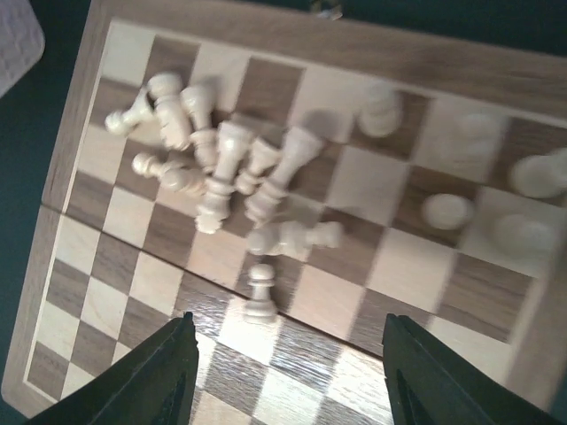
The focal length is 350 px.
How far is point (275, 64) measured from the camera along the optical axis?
17.2 centimetres

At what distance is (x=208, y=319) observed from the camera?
0.609ft

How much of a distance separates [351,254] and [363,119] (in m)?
0.062

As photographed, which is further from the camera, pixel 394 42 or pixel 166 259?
pixel 166 259

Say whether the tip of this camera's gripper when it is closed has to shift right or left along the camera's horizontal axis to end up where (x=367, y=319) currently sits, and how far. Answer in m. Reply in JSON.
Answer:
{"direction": "right", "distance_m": 0.038}

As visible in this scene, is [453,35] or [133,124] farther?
[133,124]

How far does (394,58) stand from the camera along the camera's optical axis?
0.154 meters

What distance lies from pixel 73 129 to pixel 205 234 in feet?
0.368

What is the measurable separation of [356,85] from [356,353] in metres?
0.125

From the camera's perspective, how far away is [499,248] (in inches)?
5.60

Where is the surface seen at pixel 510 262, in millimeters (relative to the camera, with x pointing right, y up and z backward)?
(95, -20, -141)

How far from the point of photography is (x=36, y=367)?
0.752ft

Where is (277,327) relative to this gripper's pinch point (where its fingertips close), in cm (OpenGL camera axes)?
(-0.4, -2.4, -7.8)

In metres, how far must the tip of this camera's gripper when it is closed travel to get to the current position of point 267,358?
0.090

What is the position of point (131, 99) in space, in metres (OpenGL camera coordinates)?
(-0.086, 0.066, -0.200)

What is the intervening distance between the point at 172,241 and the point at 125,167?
2.08 inches

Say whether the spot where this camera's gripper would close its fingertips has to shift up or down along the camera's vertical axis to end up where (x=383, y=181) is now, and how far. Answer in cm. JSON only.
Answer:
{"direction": "up", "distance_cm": 4.8}

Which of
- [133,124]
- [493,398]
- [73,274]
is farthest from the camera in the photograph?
[73,274]

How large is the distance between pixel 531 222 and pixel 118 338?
0.708ft

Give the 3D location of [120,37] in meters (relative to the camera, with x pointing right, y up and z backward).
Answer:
(-0.093, 0.103, -0.201)

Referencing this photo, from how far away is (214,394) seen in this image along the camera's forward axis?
18.6 centimetres

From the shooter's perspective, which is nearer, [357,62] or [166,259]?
[357,62]

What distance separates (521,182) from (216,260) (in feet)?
0.467

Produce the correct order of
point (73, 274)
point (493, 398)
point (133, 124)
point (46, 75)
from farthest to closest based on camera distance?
point (46, 75) > point (73, 274) > point (133, 124) > point (493, 398)

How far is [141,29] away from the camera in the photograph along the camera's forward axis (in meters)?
0.197

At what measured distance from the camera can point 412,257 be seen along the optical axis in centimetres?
15.3

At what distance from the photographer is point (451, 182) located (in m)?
0.148
